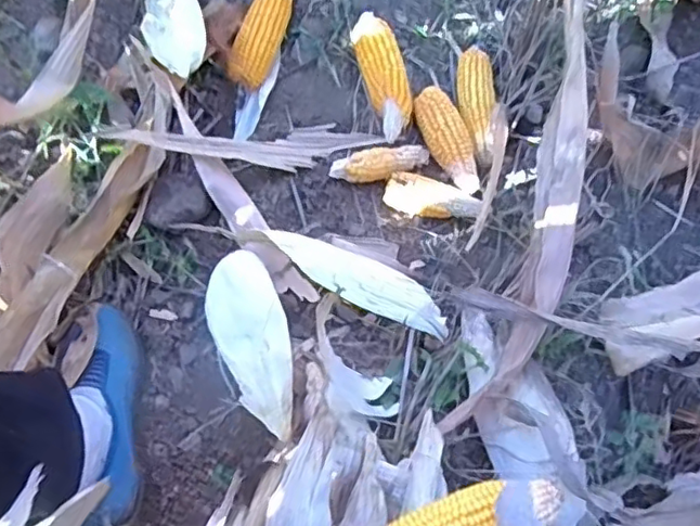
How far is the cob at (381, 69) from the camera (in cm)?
79.0
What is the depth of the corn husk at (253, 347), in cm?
65.1
